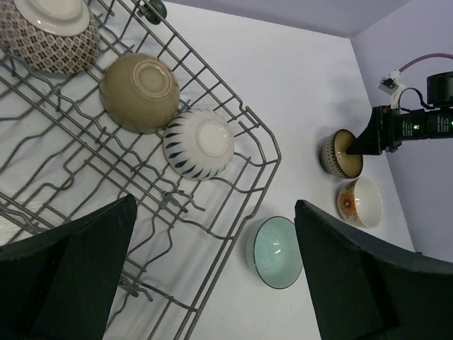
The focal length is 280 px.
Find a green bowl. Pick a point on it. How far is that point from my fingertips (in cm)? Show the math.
Where the fingertips would meet: at (214, 204), depth ≈ 14.9 cm
Green bowl: at (272, 246), depth ≈ 48.8 cm
Ahead = object depth - fingertip depth = 48.8 - 14.9 = 33.9 cm
Right of the fingertips ≈ 8.9 cm
Down from the fingertips ≈ 11.3 cm
Total distance = sqrt(ahead^2 + right^2 + down^2) = sqrt(33.9^2 + 8.9^2 + 11.3^2) = 36.8 cm
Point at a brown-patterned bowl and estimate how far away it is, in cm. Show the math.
Position in the image: (340, 164)
Edge pixels: (341, 129), (341, 178)
Apparent size = 178 - 129 = 49 px
Real size ≈ 10.8 cm
Distance = focal length * real size / apparent size = 280 * 10.8 / 49 = 61.7 cm
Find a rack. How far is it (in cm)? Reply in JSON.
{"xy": [68, 161], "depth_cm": 34.8}
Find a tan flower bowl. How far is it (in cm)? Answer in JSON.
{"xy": [359, 201], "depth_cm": 66.2}
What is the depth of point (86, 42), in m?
0.34
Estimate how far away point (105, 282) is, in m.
0.11
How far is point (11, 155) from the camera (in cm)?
31.6
